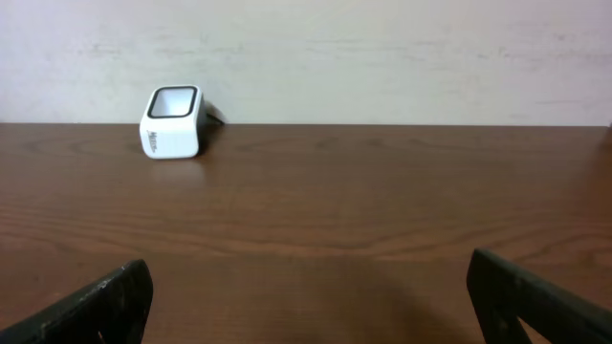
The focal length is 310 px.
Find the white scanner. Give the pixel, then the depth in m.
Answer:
(172, 121), 0.465 m

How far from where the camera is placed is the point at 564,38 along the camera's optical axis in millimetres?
502

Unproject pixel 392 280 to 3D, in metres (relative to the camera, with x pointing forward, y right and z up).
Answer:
(0.288, 0.083, -0.102)

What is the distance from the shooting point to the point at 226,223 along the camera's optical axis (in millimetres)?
363

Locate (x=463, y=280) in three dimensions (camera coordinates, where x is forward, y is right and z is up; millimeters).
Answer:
(286, 149, -102)

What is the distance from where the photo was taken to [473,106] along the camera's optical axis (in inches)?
22.40

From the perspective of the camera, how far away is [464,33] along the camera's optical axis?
1.662 ft

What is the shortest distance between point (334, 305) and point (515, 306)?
213 mm

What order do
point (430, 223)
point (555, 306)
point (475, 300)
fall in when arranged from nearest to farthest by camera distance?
point (555, 306), point (475, 300), point (430, 223)

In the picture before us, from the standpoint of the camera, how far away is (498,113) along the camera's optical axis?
573mm

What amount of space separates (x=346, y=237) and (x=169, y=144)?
310 millimetres

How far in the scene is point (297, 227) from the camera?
353mm

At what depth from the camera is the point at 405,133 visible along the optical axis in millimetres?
561

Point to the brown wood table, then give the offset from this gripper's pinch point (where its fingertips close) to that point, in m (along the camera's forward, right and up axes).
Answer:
[334, 210], offset (0.284, 0.038, -0.014)

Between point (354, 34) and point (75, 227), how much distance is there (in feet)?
1.593

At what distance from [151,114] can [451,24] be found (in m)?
0.501

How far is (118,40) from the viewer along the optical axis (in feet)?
1.777

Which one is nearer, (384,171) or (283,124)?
(384,171)

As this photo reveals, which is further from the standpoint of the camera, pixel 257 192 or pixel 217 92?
pixel 217 92
